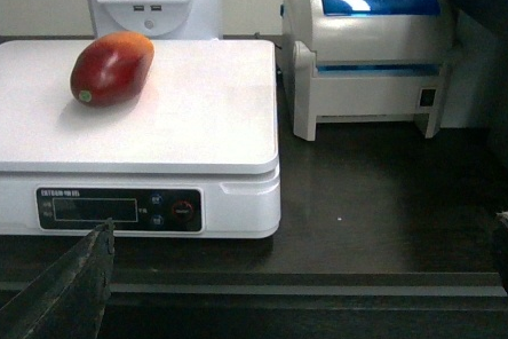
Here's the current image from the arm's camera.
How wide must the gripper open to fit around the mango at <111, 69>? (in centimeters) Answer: 6.3 cm
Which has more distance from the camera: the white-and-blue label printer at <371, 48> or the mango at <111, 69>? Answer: the white-and-blue label printer
